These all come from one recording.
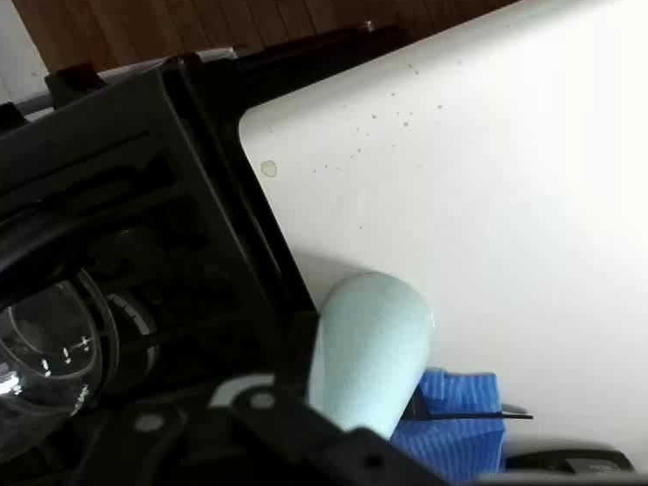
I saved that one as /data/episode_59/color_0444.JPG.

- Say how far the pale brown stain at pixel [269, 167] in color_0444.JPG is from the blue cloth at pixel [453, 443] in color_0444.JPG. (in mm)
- approx. 263 mm
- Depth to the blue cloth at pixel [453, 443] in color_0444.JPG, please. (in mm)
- approx. 505 mm
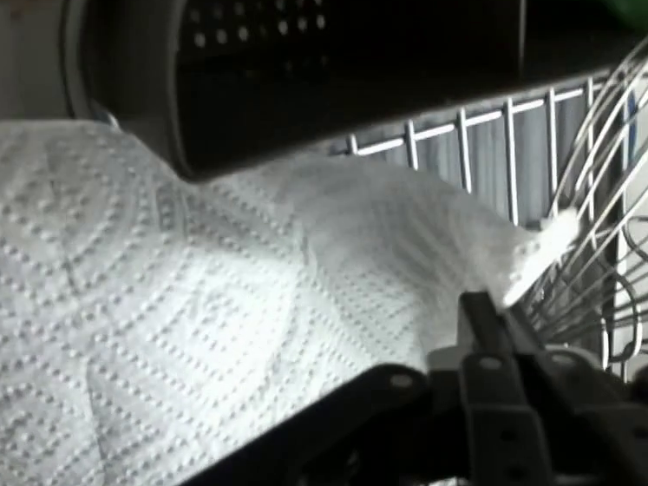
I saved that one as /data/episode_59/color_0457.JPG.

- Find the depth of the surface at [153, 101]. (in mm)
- approx. 126 mm
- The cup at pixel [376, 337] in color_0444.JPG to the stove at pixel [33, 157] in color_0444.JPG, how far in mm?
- approx. 287 mm
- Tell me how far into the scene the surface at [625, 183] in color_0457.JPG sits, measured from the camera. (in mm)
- approx. 356 mm
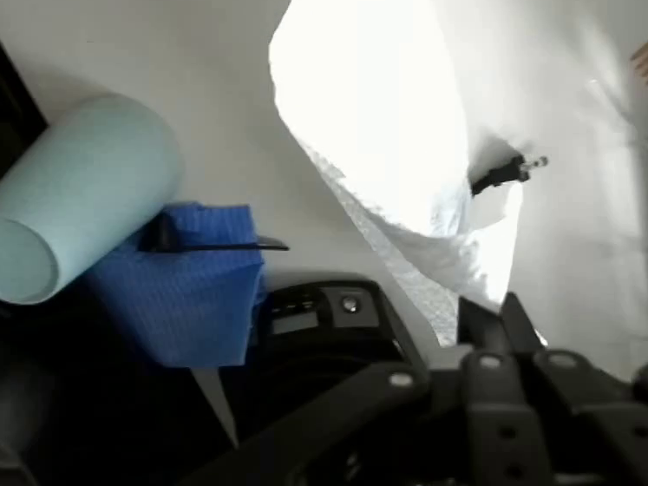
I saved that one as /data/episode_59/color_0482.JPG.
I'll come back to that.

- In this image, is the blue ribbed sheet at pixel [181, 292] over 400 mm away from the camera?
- yes
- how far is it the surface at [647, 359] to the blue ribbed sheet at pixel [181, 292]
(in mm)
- approx. 406 mm
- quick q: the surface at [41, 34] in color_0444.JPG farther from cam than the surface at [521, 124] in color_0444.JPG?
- yes
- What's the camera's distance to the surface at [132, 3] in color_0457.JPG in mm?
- approx. 135 mm
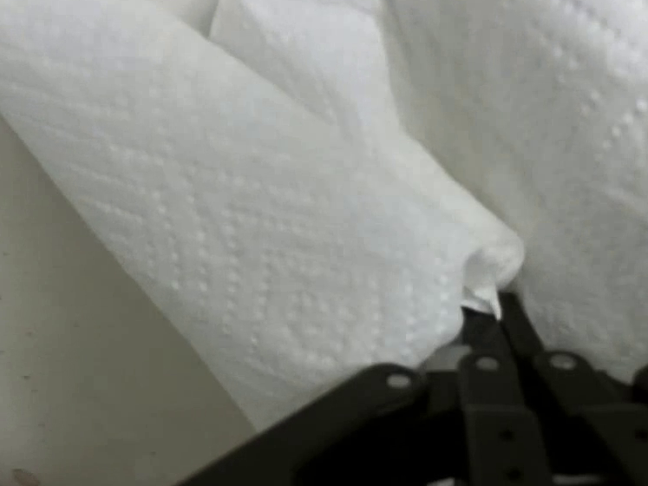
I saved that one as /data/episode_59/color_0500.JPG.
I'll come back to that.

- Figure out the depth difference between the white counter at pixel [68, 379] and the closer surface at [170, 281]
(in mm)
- approx. 91 mm
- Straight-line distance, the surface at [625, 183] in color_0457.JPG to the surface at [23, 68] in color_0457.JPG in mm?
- approx. 306 mm
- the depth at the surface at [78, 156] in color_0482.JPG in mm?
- approx. 400 mm
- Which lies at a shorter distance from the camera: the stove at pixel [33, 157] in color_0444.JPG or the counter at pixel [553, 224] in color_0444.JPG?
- the counter
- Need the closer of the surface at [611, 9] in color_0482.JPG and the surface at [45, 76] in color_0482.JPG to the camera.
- the surface at [611, 9] in color_0482.JPG
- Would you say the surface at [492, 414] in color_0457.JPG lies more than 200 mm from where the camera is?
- no
